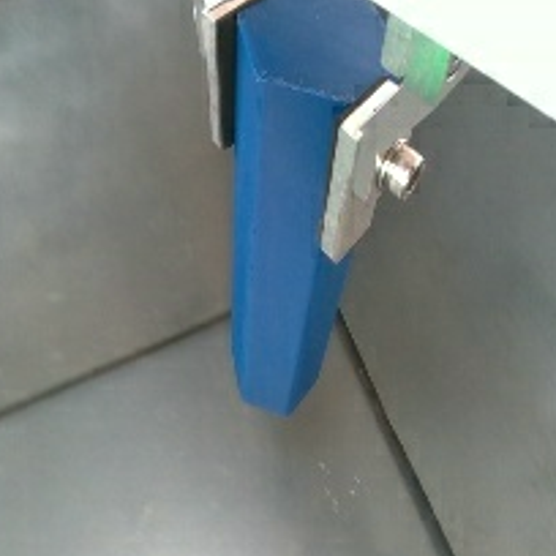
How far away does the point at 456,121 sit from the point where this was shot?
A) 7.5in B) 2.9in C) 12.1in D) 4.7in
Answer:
C
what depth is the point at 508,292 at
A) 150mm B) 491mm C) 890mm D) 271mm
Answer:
D
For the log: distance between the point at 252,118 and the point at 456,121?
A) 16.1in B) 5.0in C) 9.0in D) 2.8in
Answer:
C
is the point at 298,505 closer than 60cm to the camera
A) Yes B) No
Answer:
A
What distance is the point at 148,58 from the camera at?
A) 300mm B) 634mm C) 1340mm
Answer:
A
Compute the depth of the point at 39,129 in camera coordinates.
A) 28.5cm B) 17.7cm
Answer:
A
